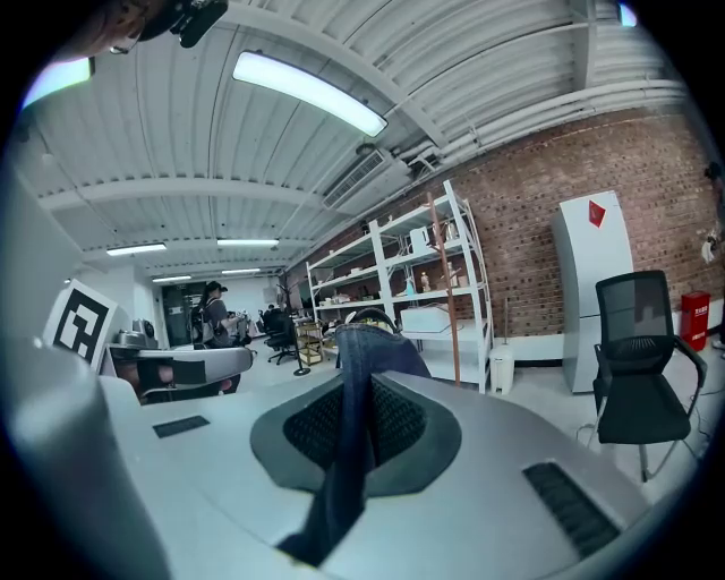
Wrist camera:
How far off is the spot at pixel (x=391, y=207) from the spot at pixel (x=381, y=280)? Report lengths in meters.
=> roughly 1.3 meters
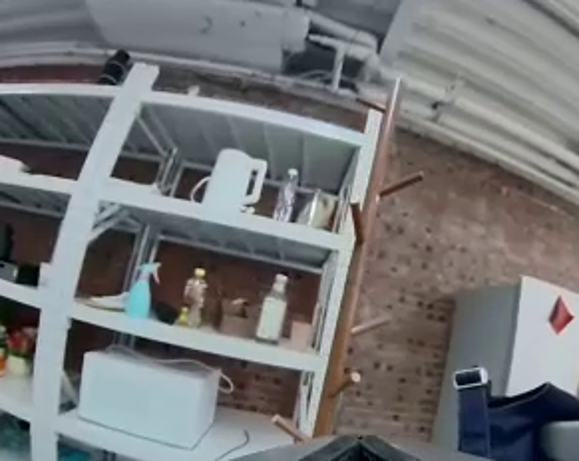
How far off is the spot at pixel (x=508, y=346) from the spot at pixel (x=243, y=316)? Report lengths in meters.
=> roughly 1.1 meters
